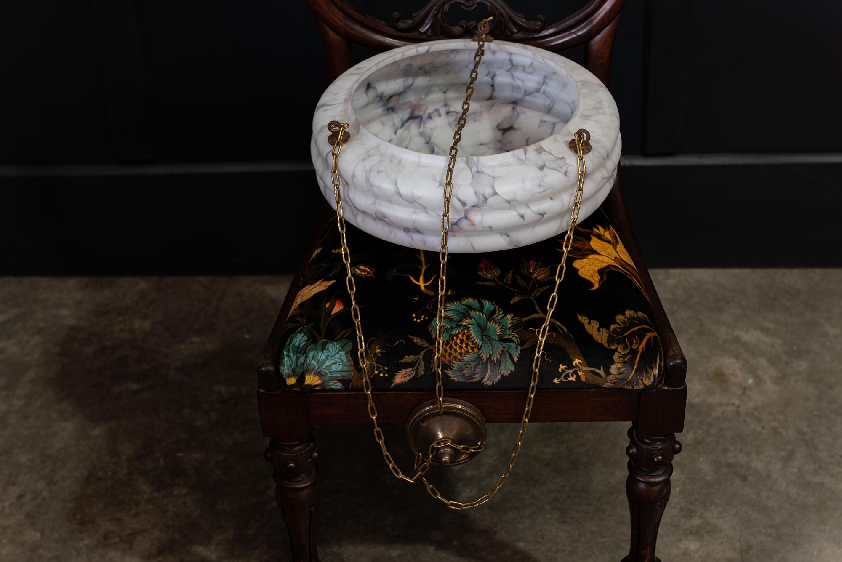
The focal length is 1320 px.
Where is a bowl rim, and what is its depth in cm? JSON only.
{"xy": [466, 47], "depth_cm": 158.5}
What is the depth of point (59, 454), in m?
1.875
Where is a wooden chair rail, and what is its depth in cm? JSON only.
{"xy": [486, 400], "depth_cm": 145.2}
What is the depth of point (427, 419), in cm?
145.0
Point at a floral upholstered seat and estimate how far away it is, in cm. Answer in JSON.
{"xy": [472, 316], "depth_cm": 145.0}
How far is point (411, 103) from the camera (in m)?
1.611
